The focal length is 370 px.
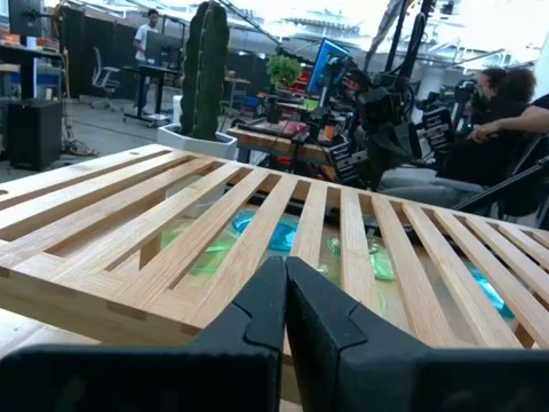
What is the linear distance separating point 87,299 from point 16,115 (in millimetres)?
3953

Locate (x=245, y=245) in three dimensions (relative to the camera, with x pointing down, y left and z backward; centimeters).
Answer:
(2.2, 1.7, -20.9)

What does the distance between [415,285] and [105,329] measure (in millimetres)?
153

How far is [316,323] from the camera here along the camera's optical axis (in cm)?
7.1

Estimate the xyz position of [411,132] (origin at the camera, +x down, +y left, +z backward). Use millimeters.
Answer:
(-110, -204, -566)

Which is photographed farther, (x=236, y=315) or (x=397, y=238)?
(x=397, y=238)

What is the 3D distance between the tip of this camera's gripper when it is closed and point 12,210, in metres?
0.18

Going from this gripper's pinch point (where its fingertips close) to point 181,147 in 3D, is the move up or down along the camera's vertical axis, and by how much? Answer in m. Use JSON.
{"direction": "up", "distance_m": 0.119}

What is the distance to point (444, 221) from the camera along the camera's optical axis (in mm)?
305

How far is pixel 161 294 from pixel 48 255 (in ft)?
0.20

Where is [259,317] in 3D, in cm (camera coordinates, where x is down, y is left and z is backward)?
(2.0, 0.3, -6.7)

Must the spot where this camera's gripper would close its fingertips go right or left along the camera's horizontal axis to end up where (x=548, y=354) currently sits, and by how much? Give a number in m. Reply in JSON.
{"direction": "right", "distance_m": 0.023}

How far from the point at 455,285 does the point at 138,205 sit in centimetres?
20.3

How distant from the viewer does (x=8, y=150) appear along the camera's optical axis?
3.33 metres

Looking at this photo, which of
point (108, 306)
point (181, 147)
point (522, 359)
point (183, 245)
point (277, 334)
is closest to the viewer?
point (522, 359)

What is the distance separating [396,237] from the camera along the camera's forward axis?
0.838 feet

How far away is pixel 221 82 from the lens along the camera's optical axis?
0.63 meters

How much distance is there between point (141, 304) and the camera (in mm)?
151

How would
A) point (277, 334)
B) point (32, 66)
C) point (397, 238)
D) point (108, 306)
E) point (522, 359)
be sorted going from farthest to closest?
point (32, 66) > point (397, 238) > point (108, 306) > point (277, 334) > point (522, 359)

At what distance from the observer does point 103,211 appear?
225mm

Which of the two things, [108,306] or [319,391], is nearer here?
[319,391]

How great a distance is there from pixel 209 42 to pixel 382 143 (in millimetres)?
317

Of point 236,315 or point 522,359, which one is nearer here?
point 522,359

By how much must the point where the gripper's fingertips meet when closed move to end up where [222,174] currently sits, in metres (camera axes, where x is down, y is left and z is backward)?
(-0.048, 0.051, -0.222)

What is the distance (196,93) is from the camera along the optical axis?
0.62 metres

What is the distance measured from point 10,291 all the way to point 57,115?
415.1 centimetres

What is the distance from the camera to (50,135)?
11.566ft
